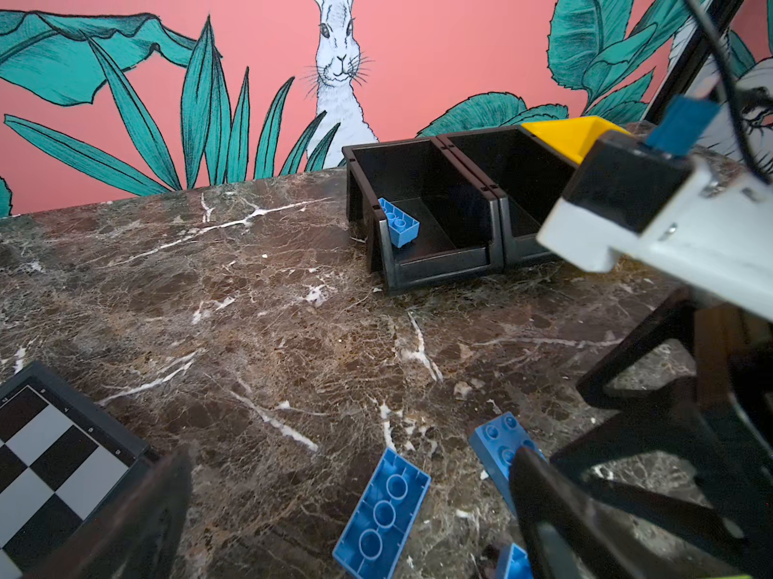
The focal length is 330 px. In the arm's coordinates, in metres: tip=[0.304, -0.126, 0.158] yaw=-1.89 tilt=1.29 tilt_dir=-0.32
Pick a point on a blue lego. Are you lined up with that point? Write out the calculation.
Blue lego: at (367, 551)
Going straight down, the gripper lands at: (343, 556)
Gap right in the image ≈ 0.013 m
Gap up in the image ≈ 0.002 m
Image right, in the arm's axes = (cos(yaw), sin(yaw)) = (cos(-1.89), sin(-1.89)) = (-0.314, -0.949)
Image up, in the arm's axes = (-sin(yaw), cos(yaw)) = (0.949, -0.314)
Move = gap right * image right + gap up * image up = 0.013 * (-0.314, -0.949) + 0.002 * (0.949, -0.314) = (-0.002, -0.013) m
Target = tip + move = (0.304, -0.126) + (-0.002, -0.013) = (0.302, -0.139) m
Distance to move = sqrt((-0.002)^2 + (-0.013)^2) = 0.013 m
Lined up (within 0.02 m)? 0.013 < 0.02, so yes
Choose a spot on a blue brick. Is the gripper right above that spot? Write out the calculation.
Blue brick: at (499, 437)
Going straight down, the gripper lands at: (343, 556)
Gap right in the image ≈ 0.105 m
Gap up in the image ≈ 0.058 m
Image right, in the arm's axes = (cos(yaw), sin(yaw)) = (cos(-1.89), sin(-1.89)) = (-0.314, -0.949)
Image up, in the arm's axes = (-sin(yaw), cos(yaw)) = (0.949, -0.314)
Move = gap right * image right + gap up * image up = 0.105 * (-0.314, -0.949) + 0.058 * (0.949, -0.314) = (0.022, -0.118) m
Target = tip + move = (0.304, -0.126) + (0.022, -0.118) = (0.326, -0.244) m
Distance to move = sqrt(0.022^2 + (-0.118)^2) = 0.120 m
Lined up (within 0.02 m)? 0.120 >= 0.02, so no
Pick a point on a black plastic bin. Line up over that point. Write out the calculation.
Black plastic bin: at (406, 172)
Going straight down, the gripper lands at: (343, 556)
Gap right in the image ≈ 0.083 m
Gap up in the image ≈ 0.358 m
Image right, in the arm's axes = (cos(yaw), sin(yaw)) = (cos(-1.89), sin(-1.89)) = (-0.314, -0.949)
Image up, in the arm's axes = (-sin(yaw), cos(yaw)) = (0.949, -0.314)
Move = gap right * image right + gap up * image up = 0.083 * (-0.314, -0.949) + 0.358 * (0.949, -0.314) = (0.314, -0.191) m
Target = tip + move = (0.304, -0.126) + (0.314, -0.191) = (0.618, -0.317) m
Distance to move = sqrt(0.314^2 + (-0.191)^2) = 0.368 m
Lined up before moving (within 0.02 m)? 0.368 >= 0.02, so no
